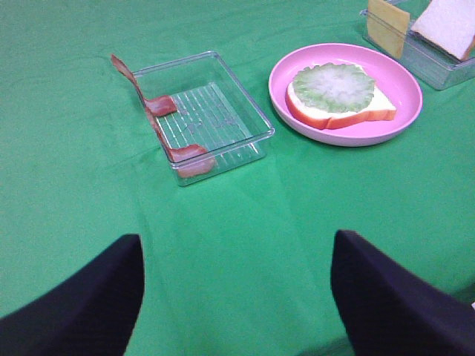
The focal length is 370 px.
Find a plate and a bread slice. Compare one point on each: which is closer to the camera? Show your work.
Plate: at (393, 78), depth ≈ 55.1 cm
Bread slice: at (446, 24), depth ≈ 60.8 cm
Comparison: 55.1 < 60.8
Closer to the camera: plate
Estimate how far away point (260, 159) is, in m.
0.470
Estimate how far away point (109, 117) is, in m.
0.524
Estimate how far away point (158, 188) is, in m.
0.441
